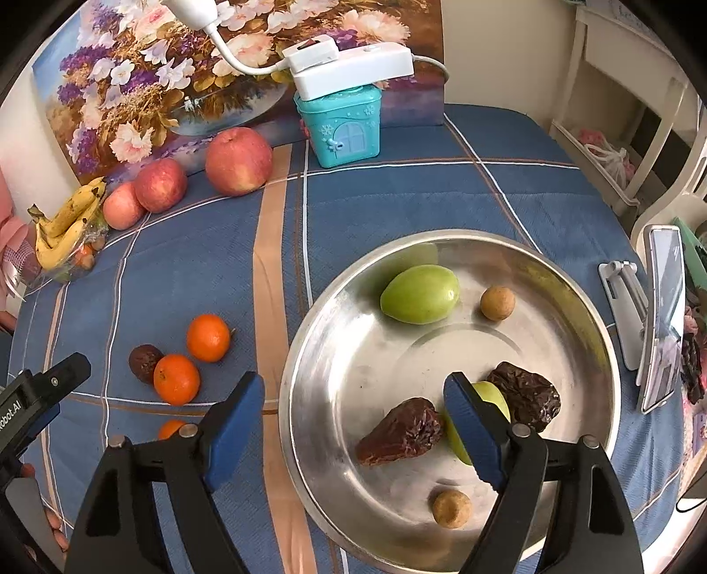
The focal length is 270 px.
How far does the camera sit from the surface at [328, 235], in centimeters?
21.5cm
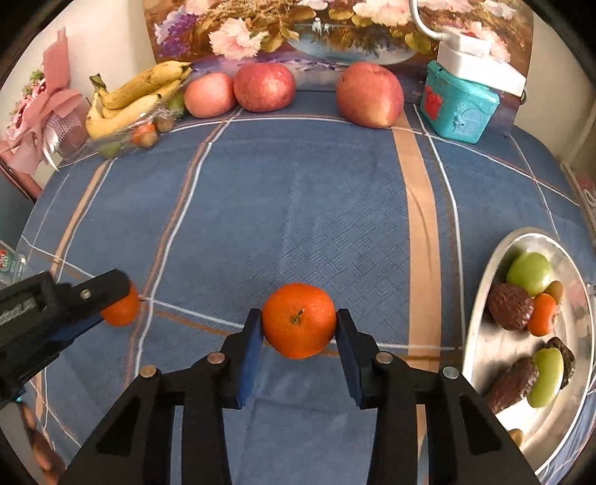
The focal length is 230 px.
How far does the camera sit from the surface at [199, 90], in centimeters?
20.9cm
